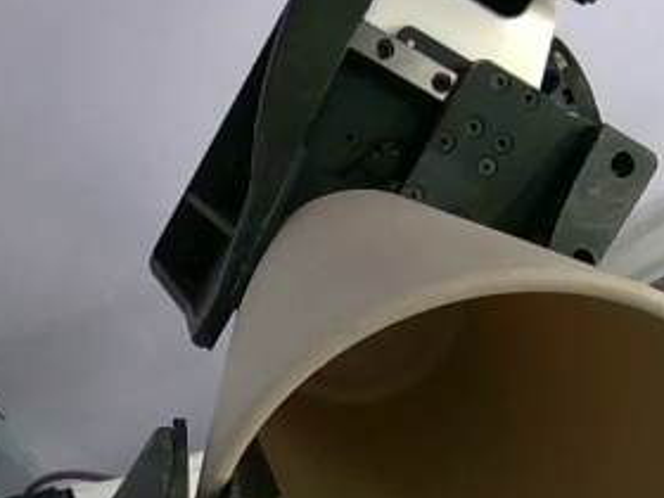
Input: If I drew a straight line from the spot at <55, 188> to the spot at <276, 141>, how long would it be? Give it in centimetres. Number only.
Output: 58.9
Input: Find the depth of the spot at <494, 314>. Give it in centimetres. Number only.
Output: 21.7
Input: Please report the distance between the lens and the spot at <276, 141>. Give it in centimetres. Number only.
Output: 24.5
Input: Range to the spot at <418, 60>? Give it in centimetres. Number only.
Output: 28.7
Input: What distance is the spot at <548, 138> from the camera at? Give it in centimetres. Number only.
Output: 28.9
Input: The spot at <347, 451> — depth? Give it in centimetres. Number only.
Output: 22.1
Input: Quick one: depth of the spot at <39, 65>? Give it in centimetres. Number only.
Output: 73.9
Input: What's the distance between the spot at <494, 314> and the spot at <347, 451>? Give it in centimetres. Number only.
Output: 4.7
